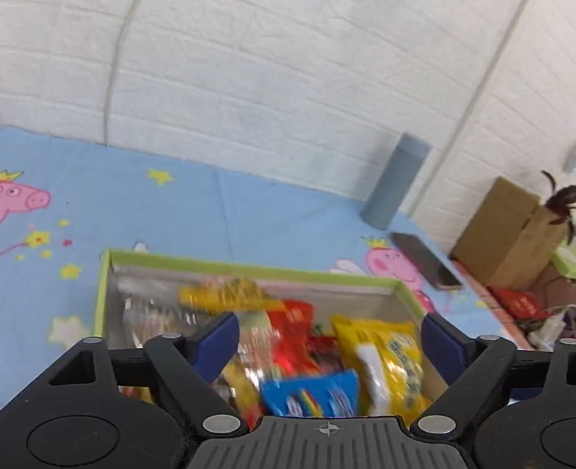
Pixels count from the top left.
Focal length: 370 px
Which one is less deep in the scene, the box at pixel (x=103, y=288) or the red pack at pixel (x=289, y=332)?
The closer one is the box.

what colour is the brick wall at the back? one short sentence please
the brick wall is white.

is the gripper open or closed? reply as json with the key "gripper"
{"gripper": "open"}

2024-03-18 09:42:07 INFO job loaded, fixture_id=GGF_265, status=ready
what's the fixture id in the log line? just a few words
it's GGF_265

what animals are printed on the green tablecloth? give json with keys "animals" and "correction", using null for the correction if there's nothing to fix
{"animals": "pink pigs", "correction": "the tablecloth is blue, not green"}

